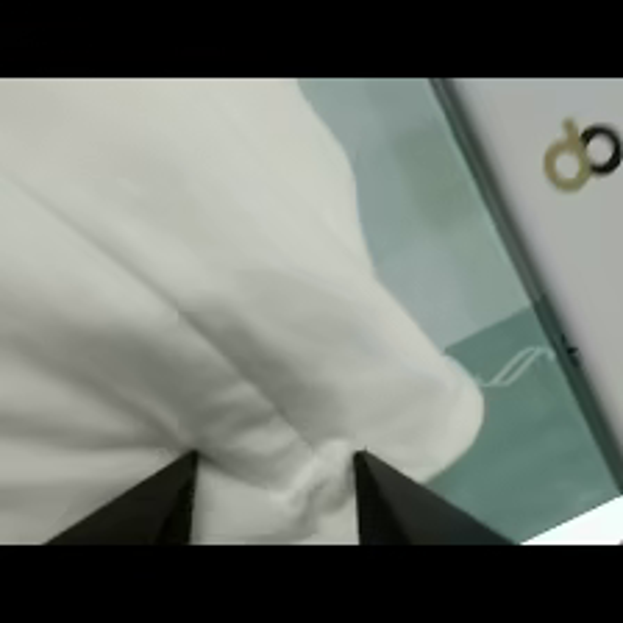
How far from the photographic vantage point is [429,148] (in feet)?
0.840

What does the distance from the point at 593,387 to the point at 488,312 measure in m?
0.060

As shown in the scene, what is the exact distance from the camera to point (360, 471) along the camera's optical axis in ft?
0.610

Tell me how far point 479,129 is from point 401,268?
6.4 centimetres

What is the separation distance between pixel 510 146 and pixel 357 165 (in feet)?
0.214

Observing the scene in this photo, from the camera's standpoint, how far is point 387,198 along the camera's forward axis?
0.840 feet

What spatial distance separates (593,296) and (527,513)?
0.099m

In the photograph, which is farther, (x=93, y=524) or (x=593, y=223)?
(x=593, y=223)

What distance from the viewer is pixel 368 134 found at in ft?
0.826

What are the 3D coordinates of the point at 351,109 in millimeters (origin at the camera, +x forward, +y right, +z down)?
(249, 32, -92)

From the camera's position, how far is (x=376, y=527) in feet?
0.559

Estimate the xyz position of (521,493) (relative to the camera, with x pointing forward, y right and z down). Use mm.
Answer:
(281, 110, 65)

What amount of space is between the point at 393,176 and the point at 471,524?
0.513 feet

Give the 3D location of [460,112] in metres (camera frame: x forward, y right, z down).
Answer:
(0.256, 0.076, -0.094)

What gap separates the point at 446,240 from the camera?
0.859 ft

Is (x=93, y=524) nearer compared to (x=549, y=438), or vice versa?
(x=93, y=524)

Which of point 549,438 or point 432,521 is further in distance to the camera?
point 549,438

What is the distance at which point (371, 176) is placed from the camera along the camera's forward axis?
0.254m

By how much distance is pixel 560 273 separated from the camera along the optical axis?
271 mm

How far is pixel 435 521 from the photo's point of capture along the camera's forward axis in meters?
0.143

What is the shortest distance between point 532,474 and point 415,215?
0.125 metres
